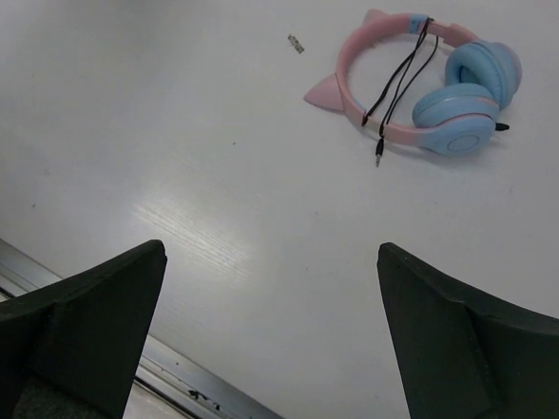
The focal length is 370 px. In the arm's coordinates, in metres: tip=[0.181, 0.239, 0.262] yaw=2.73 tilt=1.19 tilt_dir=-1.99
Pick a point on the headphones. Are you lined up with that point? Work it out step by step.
Headphones: pixel (456, 115)
Where the gripper would land if it went straight down: (276, 297)
Gap right in the picture: about 0.184 m
Gap up in the picture: about 0.178 m
Picture right, in the arm's axes = (cos(yaw), sin(yaw)) = (cos(2.73), sin(2.73)) = (-0.916, 0.400)
Picture up, in the arm's axes = (-sin(yaw), cos(yaw)) = (-0.400, -0.916)
Move = gap right * picture right + gap up * picture up = 0.184 * (-0.916, 0.400) + 0.178 * (-0.400, -0.916) = (-0.240, -0.089) m
Target = tip + move = (0.181, 0.239) + (-0.240, -0.089) = (-0.059, 0.150) m
Length of the move = sqrt((-0.240)^2 + (-0.089)^2) = 0.256 m
Lined up (within 0.02 m)? 0.256 >= 0.02, so no
